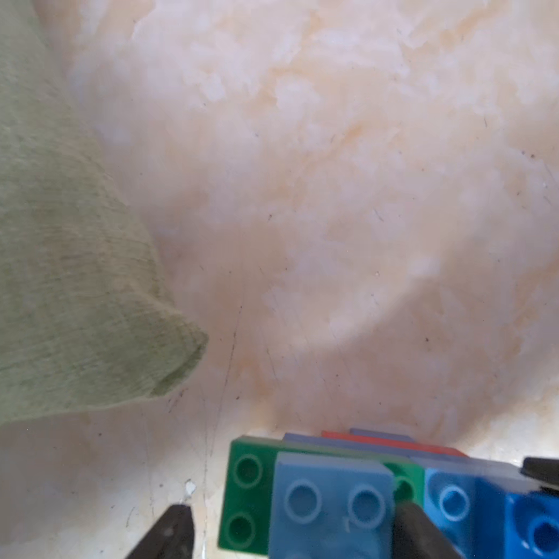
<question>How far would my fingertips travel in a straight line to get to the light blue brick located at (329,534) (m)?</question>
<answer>That's about 0.01 meters.</answer>
